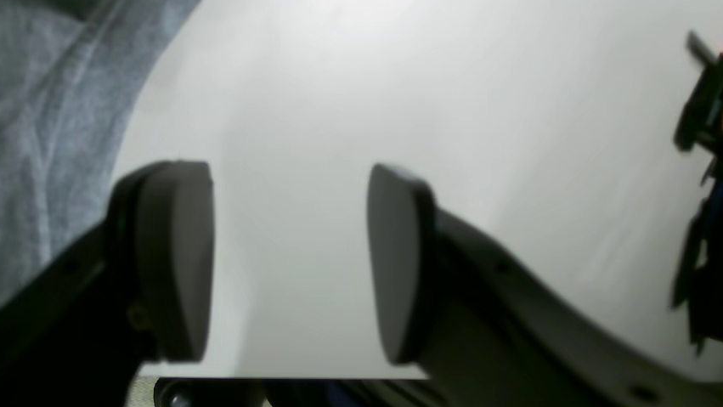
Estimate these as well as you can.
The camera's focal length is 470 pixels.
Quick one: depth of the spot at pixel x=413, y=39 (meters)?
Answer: Roughly 0.266 meters.
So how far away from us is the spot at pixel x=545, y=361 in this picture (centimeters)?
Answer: Roughly 6.3 centimeters.
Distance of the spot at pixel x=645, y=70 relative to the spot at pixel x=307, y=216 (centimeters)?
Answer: Roughly 31.1 centimeters.
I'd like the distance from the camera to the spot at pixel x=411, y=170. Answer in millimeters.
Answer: Roughly 283 millimeters.
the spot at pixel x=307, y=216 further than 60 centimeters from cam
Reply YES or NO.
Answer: NO.
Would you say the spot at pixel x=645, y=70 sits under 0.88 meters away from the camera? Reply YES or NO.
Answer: YES.
